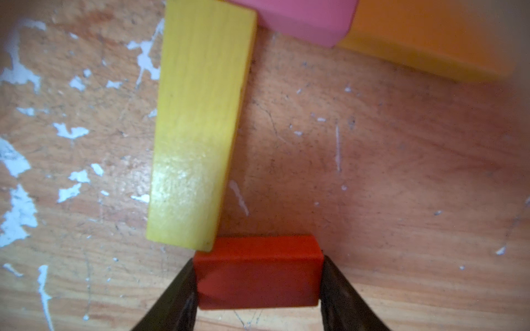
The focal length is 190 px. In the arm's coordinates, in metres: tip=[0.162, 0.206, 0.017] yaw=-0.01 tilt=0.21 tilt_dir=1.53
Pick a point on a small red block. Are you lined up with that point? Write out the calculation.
Small red block: at (258, 258)
Spot straight below the gripper: (261, 268)
Gap right in the image ≈ -0.002 m
Gap up in the image ≈ 0.013 m
Image right, in the arm's axes = (cos(yaw), sin(yaw)) = (cos(-0.01), sin(-0.01)) = (1.000, -0.010)
Image up, in the arm's axes = (-sin(yaw), cos(yaw)) = (0.010, 1.000)
Move = gap right × image right + gap up × image up = -0.002 × (1.000, -0.010) + 0.013 × (0.010, 1.000) = (-0.002, 0.013) m
New position = tip + move = (0.162, 0.206) + (-0.002, 0.013) = (0.160, 0.219) m
Distance to move = √((-0.002)² + 0.013²) = 0.013 m
Lined up (within 0.02 m)? 0.013 < 0.02, so yes
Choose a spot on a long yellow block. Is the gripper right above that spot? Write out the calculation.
Long yellow block: at (197, 129)
Spot straight below the gripper: (261, 268)
Gap right in the image ≈ -0.026 m
Gap up in the image ≈ 0.066 m
Image right, in the arm's axes = (cos(yaw), sin(yaw)) = (cos(-0.01), sin(-0.01)) = (1.000, -0.010)
Image up, in the arm's axes = (-sin(yaw), cos(yaw)) = (0.010, 1.000)
Move = gap right × image right + gap up × image up = -0.026 × (1.000, -0.010) + 0.066 × (0.010, 1.000) = (-0.025, 0.066) m
New position = tip + move = (0.162, 0.206) + (-0.025, 0.066) = (0.137, 0.272) m
Distance to move = √((-0.025)² + 0.066²) = 0.071 m
Lined up (within 0.02 m)? 0.071 ≥ 0.02, so no
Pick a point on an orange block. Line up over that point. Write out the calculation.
Orange block: at (430, 37)
Spot straight below the gripper: (261, 268)
Gap right in the image ≈ 0.057 m
Gap up in the image ≈ 0.097 m
Image right, in the arm's axes = (cos(yaw), sin(yaw)) = (cos(-0.01), sin(-0.01)) = (1.000, -0.010)
Image up, in the arm's axes = (-sin(yaw), cos(yaw)) = (0.010, 1.000)
Move = gap right × image right + gap up × image up = 0.057 × (1.000, -0.010) + 0.097 × (0.010, 1.000) = (0.058, 0.096) m
New position = tip + move = (0.162, 0.206) + (0.058, 0.096) = (0.220, 0.302) m
Distance to move = √(0.058² + 0.096²) = 0.112 m
Lined up already (within 0.02 m)? 0.112 ≥ 0.02, so no
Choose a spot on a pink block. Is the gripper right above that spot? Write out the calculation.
Pink block: at (301, 17)
Spot straight below the gripper: (261, 268)
Gap right in the image ≈ 0.012 m
Gap up in the image ≈ 0.101 m
Image right, in the arm's axes = (cos(yaw), sin(yaw)) = (cos(-0.01), sin(-0.01)) = (1.000, -0.010)
Image up, in the arm's axes = (-sin(yaw), cos(yaw)) = (0.010, 1.000)
Move = gap right × image right + gap up × image up = 0.012 × (1.000, -0.010) + 0.101 × (0.010, 1.000) = (0.013, 0.101) m
New position = tip + move = (0.162, 0.206) + (0.013, 0.101) = (0.175, 0.307) m
Distance to move = √(0.013² + 0.101²) = 0.102 m
Lined up (within 0.02 m)? 0.102 ≥ 0.02, so no
